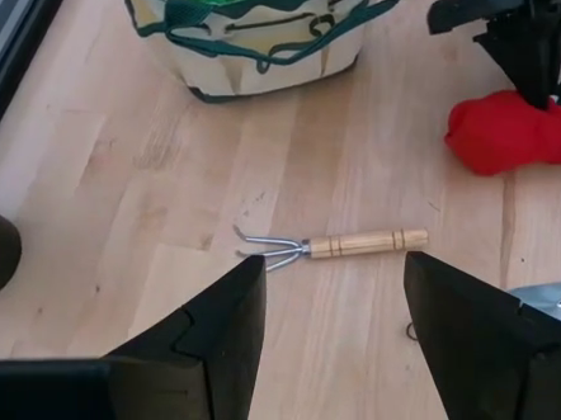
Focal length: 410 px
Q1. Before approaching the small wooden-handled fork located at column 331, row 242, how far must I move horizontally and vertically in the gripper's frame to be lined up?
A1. right 19 mm and down 93 mm

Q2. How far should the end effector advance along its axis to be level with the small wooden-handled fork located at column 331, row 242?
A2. 201 mm

